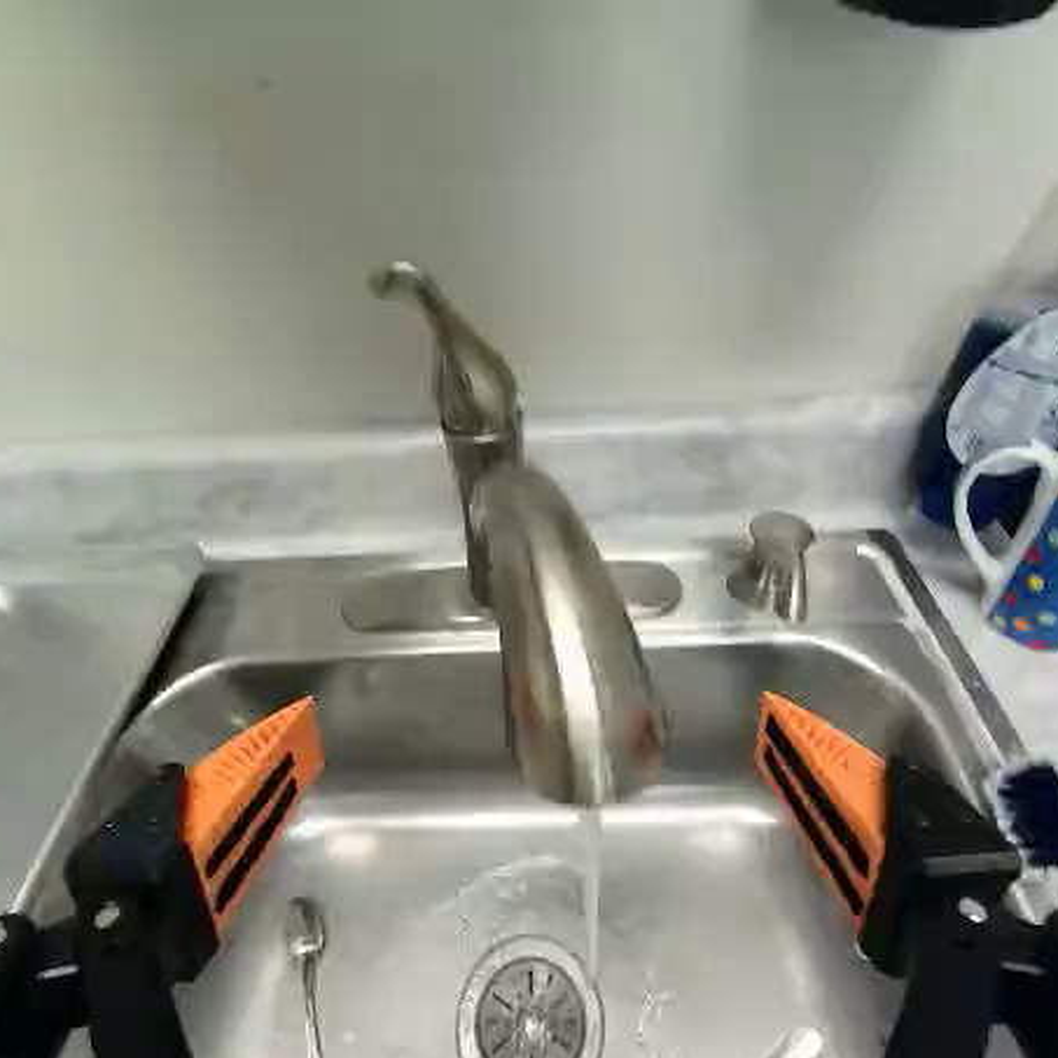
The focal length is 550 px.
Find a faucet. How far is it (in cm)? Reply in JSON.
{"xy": [587, 718], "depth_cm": 15.8}
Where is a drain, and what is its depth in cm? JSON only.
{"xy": [529, 1003], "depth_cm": 41.9}
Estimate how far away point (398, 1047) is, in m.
0.403
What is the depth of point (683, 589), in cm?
39.6
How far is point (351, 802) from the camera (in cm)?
48.0
